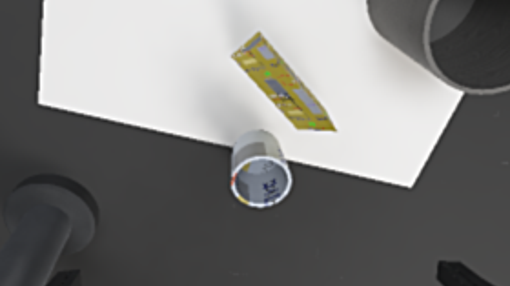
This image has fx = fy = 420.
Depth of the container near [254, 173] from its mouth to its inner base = 4.7 cm
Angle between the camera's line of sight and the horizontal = 62 degrees
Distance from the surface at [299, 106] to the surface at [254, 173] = 8.9 cm
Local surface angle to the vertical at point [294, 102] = 34 degrees
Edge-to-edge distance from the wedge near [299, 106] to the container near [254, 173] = 1.9 cm
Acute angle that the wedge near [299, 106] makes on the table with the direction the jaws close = 49 degrees
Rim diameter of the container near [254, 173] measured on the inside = 4.5 cm
